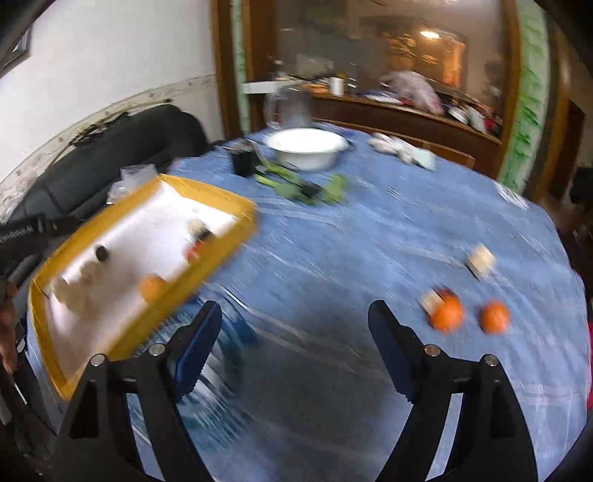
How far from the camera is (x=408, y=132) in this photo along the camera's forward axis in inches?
27.94

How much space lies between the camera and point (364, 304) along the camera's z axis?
208 millimetres

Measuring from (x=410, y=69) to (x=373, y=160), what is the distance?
0.678 meters

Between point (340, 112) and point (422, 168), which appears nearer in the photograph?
point (422, 168)

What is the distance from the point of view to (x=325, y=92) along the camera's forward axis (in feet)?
2.630

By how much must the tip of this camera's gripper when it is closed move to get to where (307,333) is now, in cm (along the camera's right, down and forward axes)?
(1.1, 4.1, 6.1)

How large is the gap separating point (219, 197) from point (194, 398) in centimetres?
25.2

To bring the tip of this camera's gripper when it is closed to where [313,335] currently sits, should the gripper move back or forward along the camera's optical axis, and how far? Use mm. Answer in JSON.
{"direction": "forward", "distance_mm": 59}

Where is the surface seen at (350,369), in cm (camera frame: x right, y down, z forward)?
(4.7, 10.2, 16.3)

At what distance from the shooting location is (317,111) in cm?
84.6

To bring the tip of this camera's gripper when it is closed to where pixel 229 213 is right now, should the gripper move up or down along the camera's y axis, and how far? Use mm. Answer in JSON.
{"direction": "up", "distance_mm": 80}

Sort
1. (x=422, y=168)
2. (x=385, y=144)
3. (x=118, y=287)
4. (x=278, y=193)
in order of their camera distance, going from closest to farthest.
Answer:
(x=118, y=287), (x=278, y=193), (x=422, y=168), (x=385, y=144)

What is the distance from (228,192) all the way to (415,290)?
0.839 feet

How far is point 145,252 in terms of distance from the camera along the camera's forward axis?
0.868 feet

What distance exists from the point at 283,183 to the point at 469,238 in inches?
12.03

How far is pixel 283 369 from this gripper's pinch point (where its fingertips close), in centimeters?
7.5

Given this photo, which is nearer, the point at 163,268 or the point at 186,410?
the point at 186,410

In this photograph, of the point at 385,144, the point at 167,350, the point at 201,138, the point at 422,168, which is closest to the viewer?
the point at 167,350

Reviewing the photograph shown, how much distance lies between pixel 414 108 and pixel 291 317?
880mm

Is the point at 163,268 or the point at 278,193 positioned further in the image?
the point at 278,193

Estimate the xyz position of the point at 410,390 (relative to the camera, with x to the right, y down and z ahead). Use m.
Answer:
(0.039, 0.049, 0.057)

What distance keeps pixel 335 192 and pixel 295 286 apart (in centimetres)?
17.3

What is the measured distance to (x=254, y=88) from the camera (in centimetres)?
90.8

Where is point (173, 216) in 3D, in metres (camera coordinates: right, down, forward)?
(-0.188, -0.044, 0.321)

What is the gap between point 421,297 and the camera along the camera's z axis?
0.207 metres

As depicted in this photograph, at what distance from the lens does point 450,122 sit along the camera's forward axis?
597mm

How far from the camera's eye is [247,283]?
231 mm
